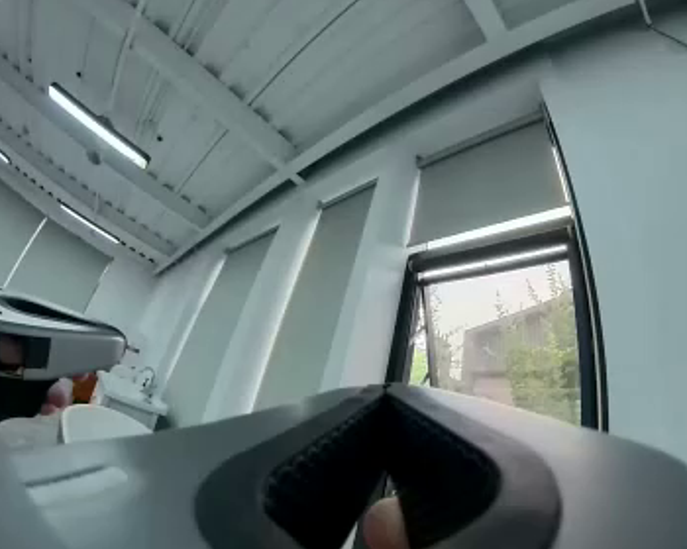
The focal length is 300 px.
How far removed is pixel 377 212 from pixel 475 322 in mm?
643

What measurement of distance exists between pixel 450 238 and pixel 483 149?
50.8cm

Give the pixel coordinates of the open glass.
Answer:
(509, 338)

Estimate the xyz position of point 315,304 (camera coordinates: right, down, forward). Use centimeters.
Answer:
(-16.0, 17.1, 167.9)

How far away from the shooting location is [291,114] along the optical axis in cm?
191.0

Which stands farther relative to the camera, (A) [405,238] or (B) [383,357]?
(A) [405,238]

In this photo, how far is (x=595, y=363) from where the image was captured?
0.63 m

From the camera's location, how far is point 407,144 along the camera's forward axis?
59.04 inches

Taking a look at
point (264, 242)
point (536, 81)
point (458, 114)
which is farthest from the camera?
point (264, 242)

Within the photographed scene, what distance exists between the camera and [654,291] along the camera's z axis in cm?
41.8

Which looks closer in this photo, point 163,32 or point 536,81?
point 536,81

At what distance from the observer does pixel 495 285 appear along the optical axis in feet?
3.74

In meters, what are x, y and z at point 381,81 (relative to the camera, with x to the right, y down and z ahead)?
(0.196, -1.106, 1.483)

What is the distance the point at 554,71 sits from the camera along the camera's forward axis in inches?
34.60

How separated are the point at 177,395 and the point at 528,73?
3.42 m

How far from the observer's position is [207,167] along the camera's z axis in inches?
106.23

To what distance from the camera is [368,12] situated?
1.16m

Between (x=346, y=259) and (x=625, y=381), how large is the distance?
1386 millimetres
